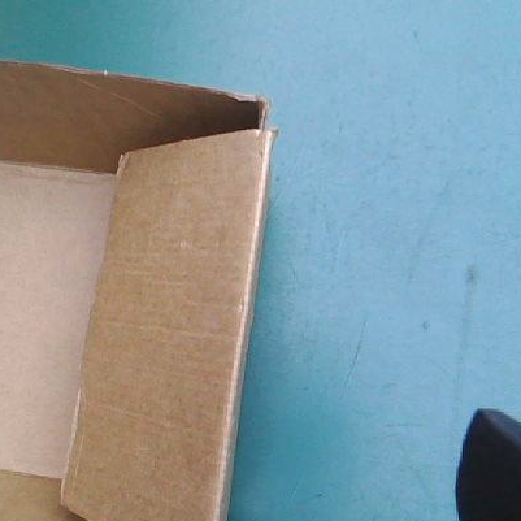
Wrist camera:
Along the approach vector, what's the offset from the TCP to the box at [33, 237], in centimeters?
25.7 centimeters

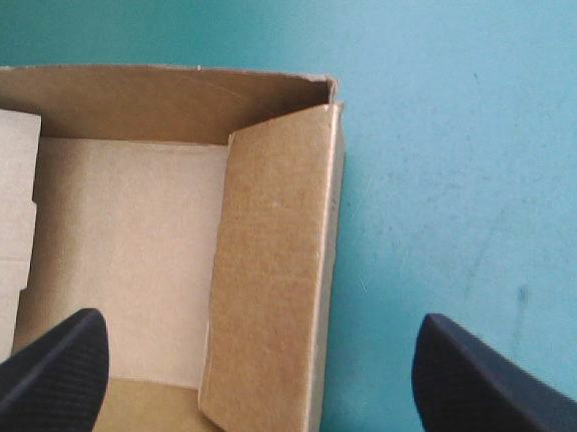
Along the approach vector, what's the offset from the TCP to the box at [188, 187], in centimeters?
23.8 centimeters

